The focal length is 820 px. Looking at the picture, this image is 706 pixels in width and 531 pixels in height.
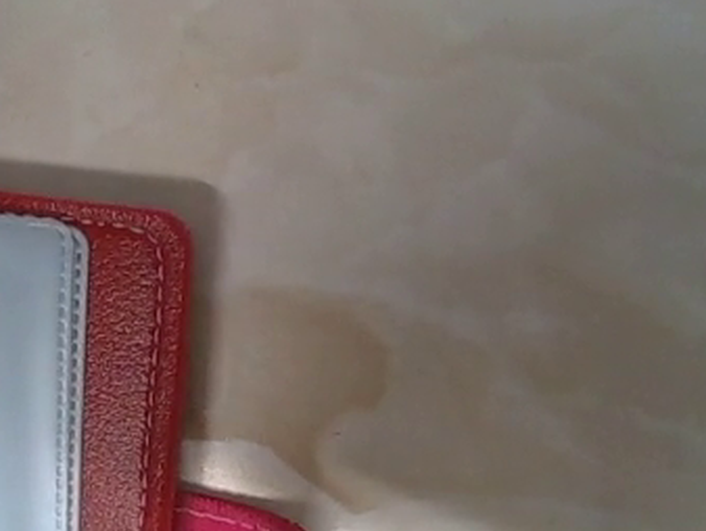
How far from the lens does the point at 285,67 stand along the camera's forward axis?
4.28 inches

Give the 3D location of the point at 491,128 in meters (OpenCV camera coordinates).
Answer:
(0.017, -0.017, 0.106)

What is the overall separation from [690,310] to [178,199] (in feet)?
0.22

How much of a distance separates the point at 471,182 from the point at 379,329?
0.02 metres

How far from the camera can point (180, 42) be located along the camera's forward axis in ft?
0.36

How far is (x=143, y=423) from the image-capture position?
112mm

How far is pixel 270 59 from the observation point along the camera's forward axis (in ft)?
0.36

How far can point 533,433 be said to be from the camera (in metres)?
0.11

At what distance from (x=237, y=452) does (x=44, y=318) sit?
33 mm

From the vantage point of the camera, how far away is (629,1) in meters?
0.10

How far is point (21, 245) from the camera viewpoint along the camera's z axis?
108mm

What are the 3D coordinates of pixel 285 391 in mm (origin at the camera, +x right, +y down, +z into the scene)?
(-10, 18, 114)

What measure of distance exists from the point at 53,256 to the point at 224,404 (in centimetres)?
3.2

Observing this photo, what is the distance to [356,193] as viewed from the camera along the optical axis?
0.11 m

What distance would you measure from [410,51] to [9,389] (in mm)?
71

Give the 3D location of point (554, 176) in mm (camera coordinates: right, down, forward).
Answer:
(24, -11, 105)

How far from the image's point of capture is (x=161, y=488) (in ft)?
0.37

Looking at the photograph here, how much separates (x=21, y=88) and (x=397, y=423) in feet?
0.23
